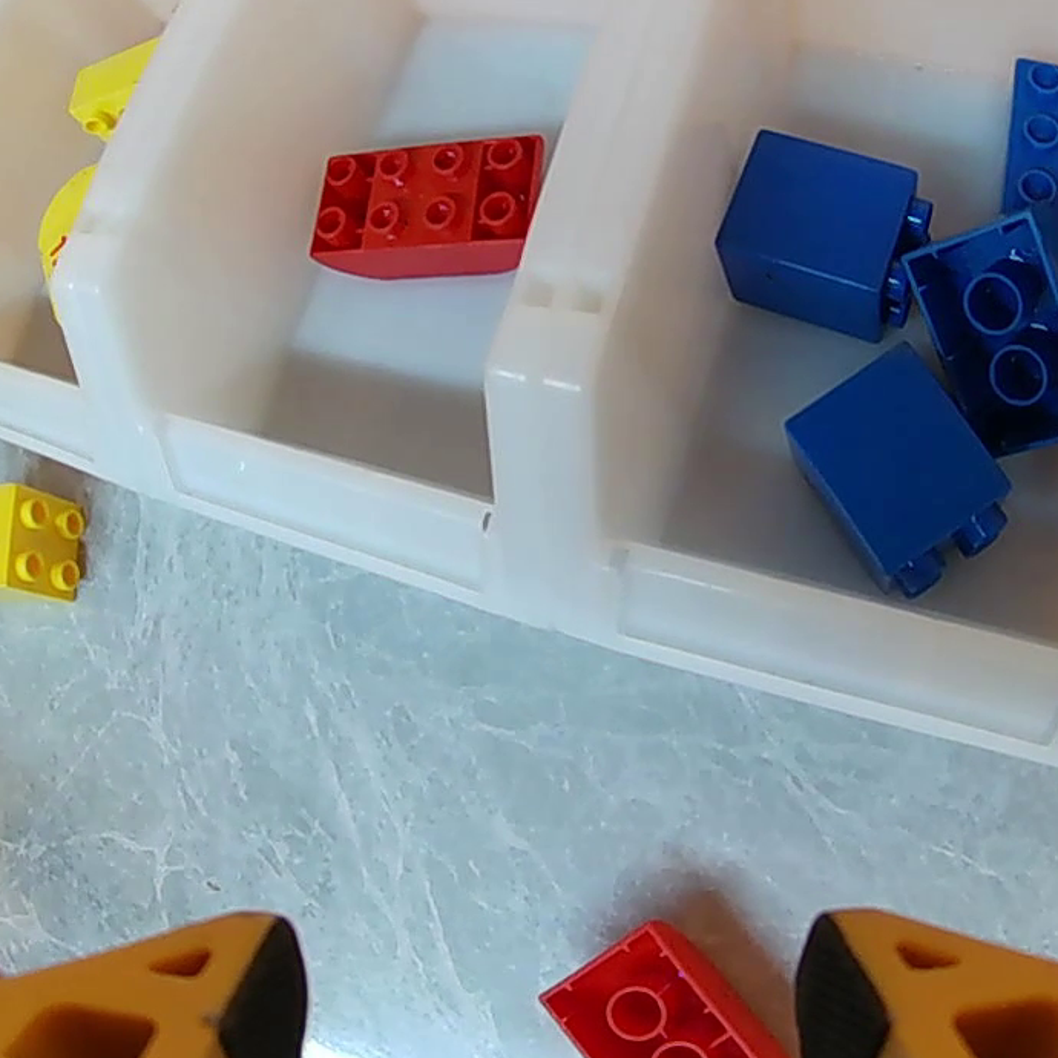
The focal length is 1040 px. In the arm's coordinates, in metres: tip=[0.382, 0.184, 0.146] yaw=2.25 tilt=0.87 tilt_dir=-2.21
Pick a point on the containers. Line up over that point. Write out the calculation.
Containers: at (548, 315)
Going straight down, the gripper lands at: (715, 842)
Gap right in the picture ≈ -0.015 m
Gap up in the picture ≈ 0.094 m
Picture right, in the arm's axes = (cos(yaw), sin(yaw)) = (cos(2.25), sin(2.25)) = (-0.628, 0.778)
Picture up, in the arm's axes = (-sin(yaw), cos(yaw)) = (-0.778, -0.628)
Move = gap right × picture right + gap up × picture up = -0.015 × (-0.628, 0.778) + 0.094 × (-0.778, -0.628) = (-0.064, -0.071) m
New position = tip + move = (0.382, 0.184) + (-0.064, -0.071) = (0.318, 0.113) m
Length of the move = √((-0.064)² + (-0.071)²) = 0.096 m
Already lined up (within 0.02 m)? 0.096 ≥ 0.02, so no
